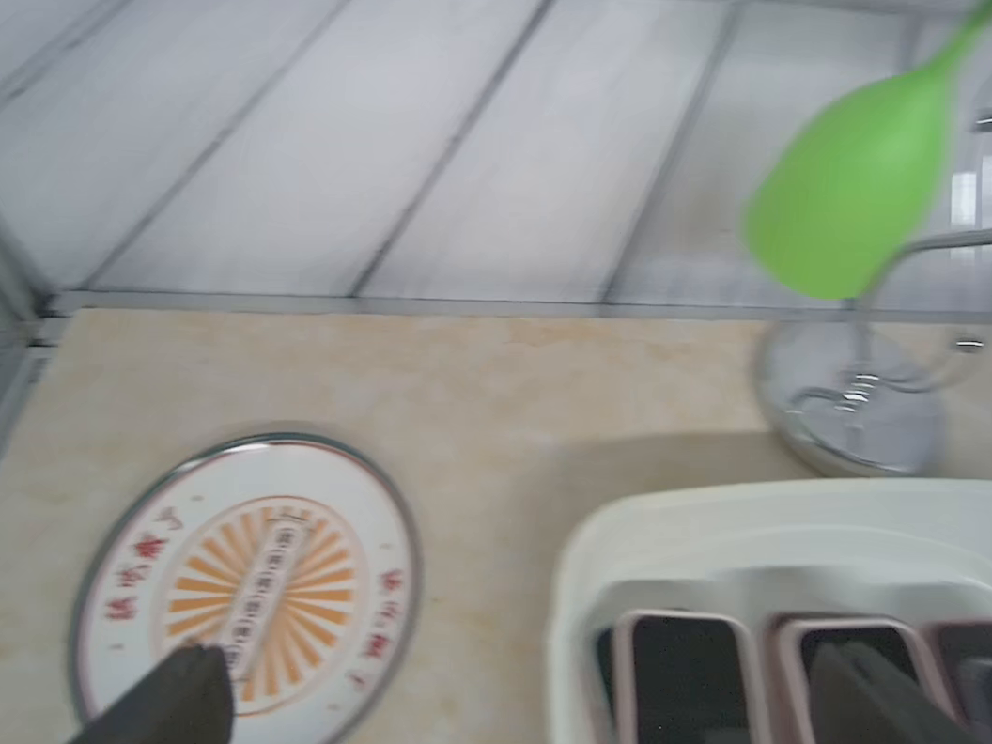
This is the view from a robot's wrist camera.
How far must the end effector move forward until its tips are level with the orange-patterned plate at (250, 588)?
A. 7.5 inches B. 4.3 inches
A.
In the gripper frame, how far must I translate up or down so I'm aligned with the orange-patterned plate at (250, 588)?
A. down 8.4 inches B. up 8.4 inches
A.
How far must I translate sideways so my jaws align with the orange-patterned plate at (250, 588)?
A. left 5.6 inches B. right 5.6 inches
A.
